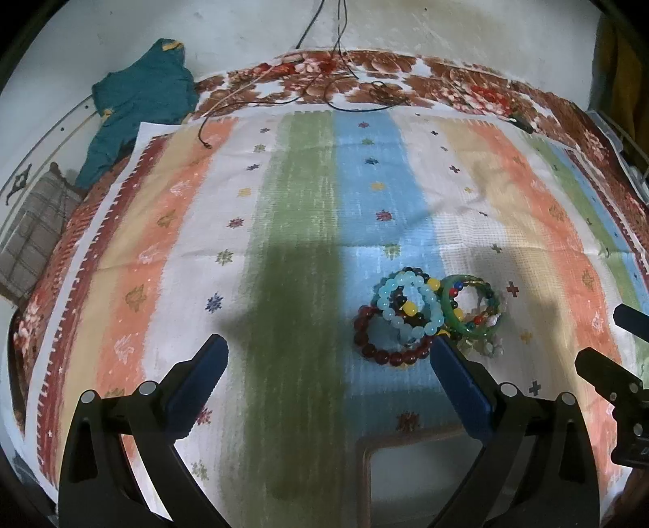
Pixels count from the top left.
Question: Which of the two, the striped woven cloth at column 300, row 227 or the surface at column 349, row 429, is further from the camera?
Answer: the striped woven cloth at column 300, row 227

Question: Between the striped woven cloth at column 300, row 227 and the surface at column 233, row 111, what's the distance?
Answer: 17.7 inches

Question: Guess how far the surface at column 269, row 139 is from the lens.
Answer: 15.9 inches

